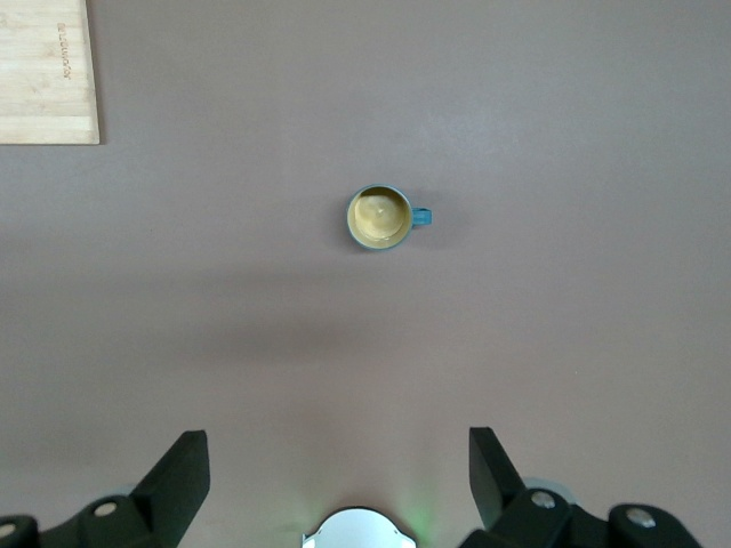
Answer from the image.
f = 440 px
From the viewpoint of this photo, the wooden cutting board at column 46, row 67 is 59.9 centimeters away.
Relative to the camera, the cup at column 379, row 218 sits at a depth of 61.9 centimeters.
The distance separating the cup at column 379, row 218 and the wooden cutting board at column 46, row 67 is roughly 50.1 centimeters.
In this image, the depth of the spot at pixel column 649, row 200 is roughly 60.8 centimeters.
The depth at the spot at pixel column 213, row 18 is 58.7 centimeters.
The distance between the lens and the spot at pixel column 297, row 244 is 63.8 centimeters.
The depth of the spot at pixel column 659, row 156 is 59.7 centimeters.
